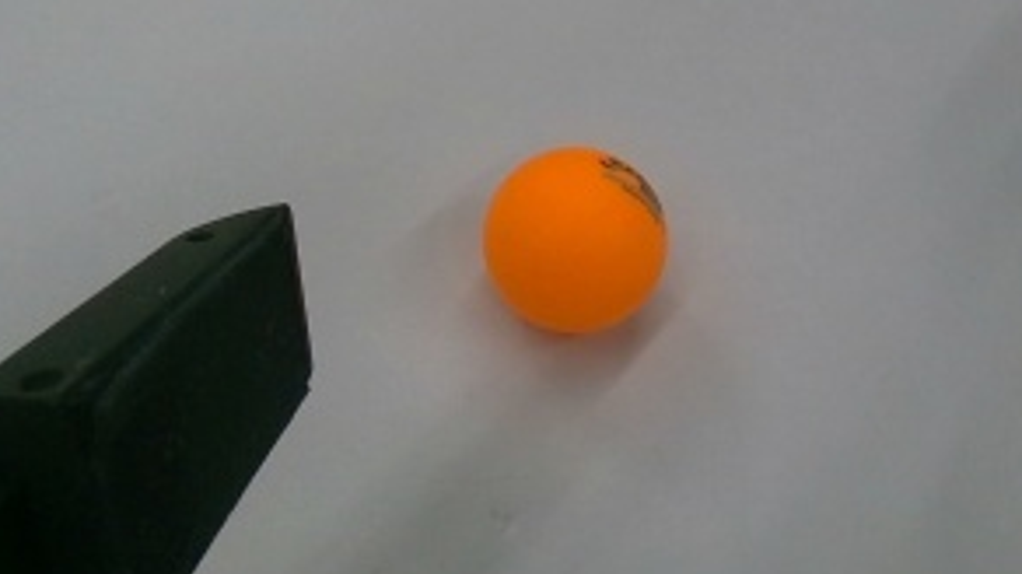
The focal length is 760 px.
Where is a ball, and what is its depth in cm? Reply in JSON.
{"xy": [579, 236], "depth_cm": 15.3}
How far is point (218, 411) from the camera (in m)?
0.074
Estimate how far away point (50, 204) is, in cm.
17.5
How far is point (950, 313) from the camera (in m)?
0.199
